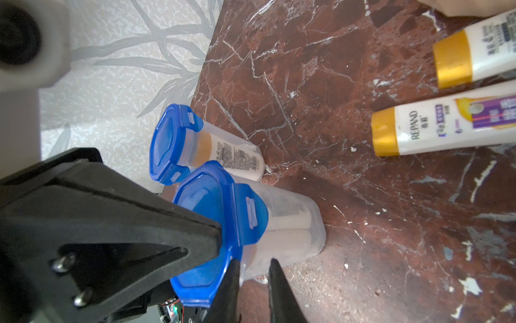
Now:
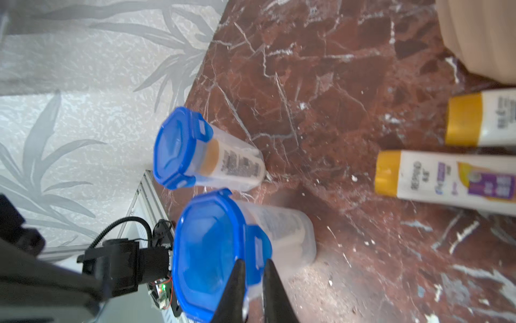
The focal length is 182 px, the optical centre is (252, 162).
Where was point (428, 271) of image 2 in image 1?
[451, 228]
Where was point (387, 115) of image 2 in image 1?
[375, 80]
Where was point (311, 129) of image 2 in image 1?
[303, 114]
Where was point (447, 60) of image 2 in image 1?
[424, 14]
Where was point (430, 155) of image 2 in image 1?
[425, 102]
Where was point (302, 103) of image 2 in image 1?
[292, 92]
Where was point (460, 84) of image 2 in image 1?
[442, 31]
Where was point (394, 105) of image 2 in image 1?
[380, 69]
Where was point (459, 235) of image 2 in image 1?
[478, 180]
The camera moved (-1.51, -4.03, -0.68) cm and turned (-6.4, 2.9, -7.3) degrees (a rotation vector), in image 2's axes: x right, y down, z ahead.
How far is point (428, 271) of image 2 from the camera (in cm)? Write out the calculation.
Match in image 1: (451, 228)
Lens distortion: small, but non-square pixels can throw off triangulation
Depth ≈ 16.1 cm
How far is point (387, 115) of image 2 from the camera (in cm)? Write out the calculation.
Match in image 1: (375, 80)
Lens distortion: small, but non-square pixels can throw off triangulation
Depth ≈ 20.5 cm
